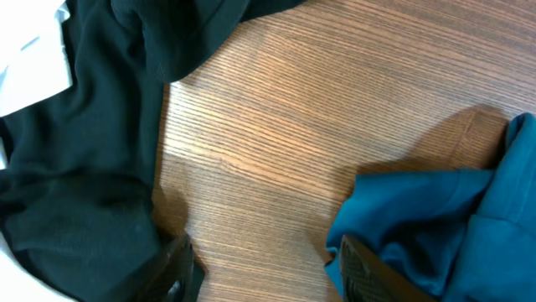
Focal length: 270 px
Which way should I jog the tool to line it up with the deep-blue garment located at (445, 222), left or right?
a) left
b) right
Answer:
b)
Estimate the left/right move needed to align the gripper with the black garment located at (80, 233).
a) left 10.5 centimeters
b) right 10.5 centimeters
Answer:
a)
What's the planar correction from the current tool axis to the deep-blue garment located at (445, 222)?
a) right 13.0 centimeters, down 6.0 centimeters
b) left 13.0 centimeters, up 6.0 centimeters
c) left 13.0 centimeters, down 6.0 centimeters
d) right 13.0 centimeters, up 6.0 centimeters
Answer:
a)
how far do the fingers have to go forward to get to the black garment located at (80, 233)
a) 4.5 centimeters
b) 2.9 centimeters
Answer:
a)
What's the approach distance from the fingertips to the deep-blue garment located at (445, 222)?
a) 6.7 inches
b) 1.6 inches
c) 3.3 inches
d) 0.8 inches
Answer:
c)
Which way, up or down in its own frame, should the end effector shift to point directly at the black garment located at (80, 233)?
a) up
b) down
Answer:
b)
